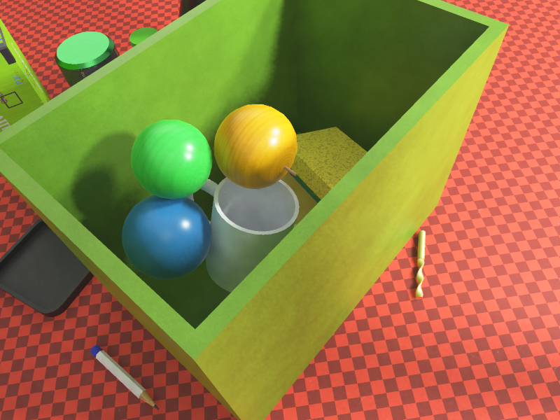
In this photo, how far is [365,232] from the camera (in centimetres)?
30.7

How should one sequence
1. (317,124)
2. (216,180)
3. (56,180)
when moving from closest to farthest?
(56,180), (216,180), (317,124)

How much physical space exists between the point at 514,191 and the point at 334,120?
21.5 centimetres

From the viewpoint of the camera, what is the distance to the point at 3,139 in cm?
27.7

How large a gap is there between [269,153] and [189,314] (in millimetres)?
208

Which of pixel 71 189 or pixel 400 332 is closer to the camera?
pixel 71 189

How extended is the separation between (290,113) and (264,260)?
33.6 centimetres

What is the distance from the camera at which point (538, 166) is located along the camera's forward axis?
1.677 ft

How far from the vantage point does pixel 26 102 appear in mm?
443

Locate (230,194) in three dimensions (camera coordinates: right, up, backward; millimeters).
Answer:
(-41, 13, -365)

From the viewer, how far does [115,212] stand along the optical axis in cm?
38.4

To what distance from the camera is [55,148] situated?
1.005ft

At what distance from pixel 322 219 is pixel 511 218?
33.4cm

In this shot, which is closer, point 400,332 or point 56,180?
point 56,180

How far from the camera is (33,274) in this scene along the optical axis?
470mm

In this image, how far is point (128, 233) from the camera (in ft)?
1.043

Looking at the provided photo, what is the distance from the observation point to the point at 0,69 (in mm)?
409

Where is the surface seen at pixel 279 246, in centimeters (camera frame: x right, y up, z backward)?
(0.0, -1.8, -22.1)

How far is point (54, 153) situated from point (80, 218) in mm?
67

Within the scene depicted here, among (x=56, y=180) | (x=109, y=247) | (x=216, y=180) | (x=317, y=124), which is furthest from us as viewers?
(x=317, y=124)

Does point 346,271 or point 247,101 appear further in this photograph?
point 247,101

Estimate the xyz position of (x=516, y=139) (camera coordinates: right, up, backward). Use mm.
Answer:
(286, 85, -536)

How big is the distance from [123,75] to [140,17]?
488mm
